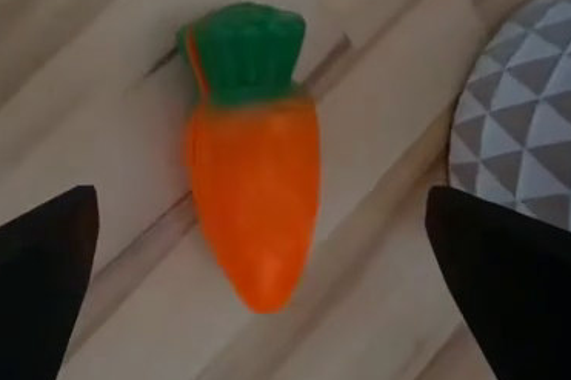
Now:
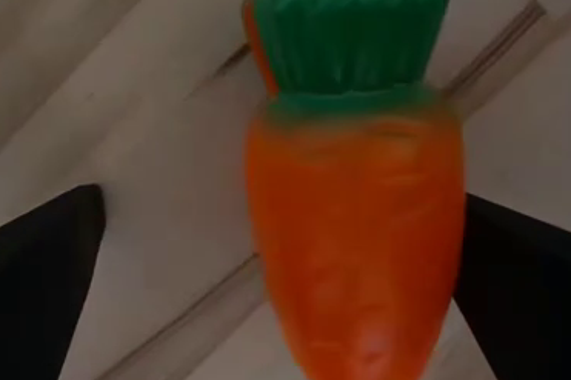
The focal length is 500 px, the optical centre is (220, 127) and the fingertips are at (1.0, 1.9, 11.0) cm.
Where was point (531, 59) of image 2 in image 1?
[345, 72]
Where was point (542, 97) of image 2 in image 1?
[351, 98]
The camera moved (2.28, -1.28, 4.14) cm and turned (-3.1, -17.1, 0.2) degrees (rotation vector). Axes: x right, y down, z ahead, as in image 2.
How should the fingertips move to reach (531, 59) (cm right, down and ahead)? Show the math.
In image 1: (345, 72)
Lens distortion: small
Without the rotation = (345, 72) rotated by (3.1, 17.1, -0.2) degrees = (524, 34)
Disparity in y = 34 - 59 = -25 px
Pixels from centre = 34 - 127 = -93 px
Depth = (focal length × move down - pixels from centre × move ahead) / disparity = (500 × (-1.28) - (-93) × 4.14) / (-25) = (-640 - (-385.02)) / (-25) = -254.98 / (-25) = 10.2 cm
Right of the camera = (x - centre x) × depth / focal length = (531 - 220) × 10.2 / 500 = 6.3 cm
Down from the camera = (y - centre y) × depth / focal length = (59 - 127) × 10.2 / 500 = -1.4 cm
Offset = (right, down, depth) - fingertips = (6.3, -1.4, 10.2) - (1.0, 1.9, 11.0) = (5.3, -3.3, -0.8) cm
Between the fingers? no
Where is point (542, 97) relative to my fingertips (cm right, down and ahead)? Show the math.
In image 1: (351, 98)
Lens distortion: small
Without the rotation = (351, 98) rotated by (3.1, 17.1, -0.2) degrees = (531, 64)
Disparity in y = 64 - 97 = -33 px
Pixels from centre = 64 - 127 = -63 px
Depth = (focal length × move down - pixels from centre × move ahead) / disparity = (500 × (-1.28) - (-63) × 4.14) / (-33) = (-640 - (-260.82)) / (-33) = -379.18 / (-33) = 11.5 cm
Right of the camera = (x - centre x) × depth / focal length = (542 - 220) × 11.5 / 500 = 7.4 cm
Down from the camera = (y - centre y) × depth / focal length = (97 - 127) × 11.5 / 500 = -0.7 cm
Offset = (right, down, depth) - fingertips = (7.4, -0.7, 11.5) - (1.0, 1.9, 11.0) = (6.4, -2.6, 0.5) cm
Between the fingers? no
